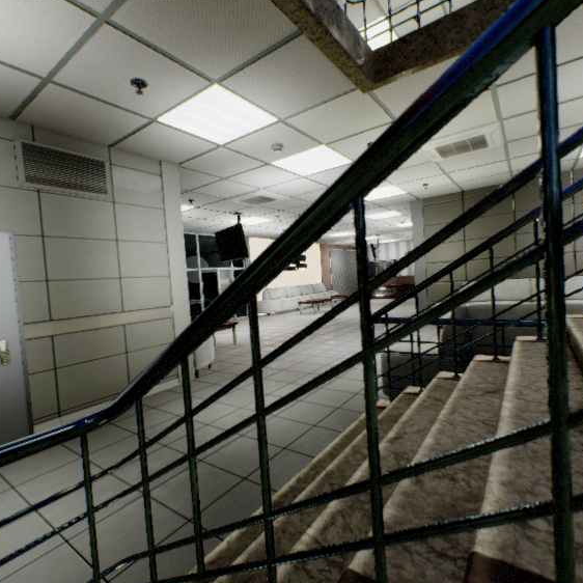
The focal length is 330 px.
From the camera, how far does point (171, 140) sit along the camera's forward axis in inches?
163

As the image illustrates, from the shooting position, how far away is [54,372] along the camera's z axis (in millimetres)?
3607

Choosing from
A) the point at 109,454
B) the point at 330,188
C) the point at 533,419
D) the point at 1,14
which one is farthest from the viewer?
the point at 109,454

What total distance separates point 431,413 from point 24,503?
288cm

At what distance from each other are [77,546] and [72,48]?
133 inches

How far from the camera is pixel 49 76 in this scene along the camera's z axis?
276 cm

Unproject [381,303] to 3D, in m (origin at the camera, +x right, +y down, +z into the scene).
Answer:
(4.25, 0.56, 15.95)

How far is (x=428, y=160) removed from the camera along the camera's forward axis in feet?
18.6

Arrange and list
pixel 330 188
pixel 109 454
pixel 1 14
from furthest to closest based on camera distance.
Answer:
pixel 109 454 > pixel 1 14 > pixel 330 188

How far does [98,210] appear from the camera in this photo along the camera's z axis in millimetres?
4046

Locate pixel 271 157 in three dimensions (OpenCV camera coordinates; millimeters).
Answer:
(-310, -2010, 4960)

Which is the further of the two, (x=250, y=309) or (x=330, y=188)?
(x=250, y=309)

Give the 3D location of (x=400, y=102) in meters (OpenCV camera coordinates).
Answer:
(1.18, -2.06, 3.65)

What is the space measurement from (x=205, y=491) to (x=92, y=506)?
49.8 inches

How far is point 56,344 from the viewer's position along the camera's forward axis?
3633mm

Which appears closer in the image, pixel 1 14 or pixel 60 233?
pixel 1 14

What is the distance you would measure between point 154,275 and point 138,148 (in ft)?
5.50

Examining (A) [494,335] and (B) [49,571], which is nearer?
(B) [49,571]

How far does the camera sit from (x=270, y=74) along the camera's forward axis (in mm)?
2964

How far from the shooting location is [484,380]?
222 cm

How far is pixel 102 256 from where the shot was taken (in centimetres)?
407

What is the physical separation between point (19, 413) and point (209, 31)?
359 cm

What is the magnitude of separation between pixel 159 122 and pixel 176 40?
54.2 inches
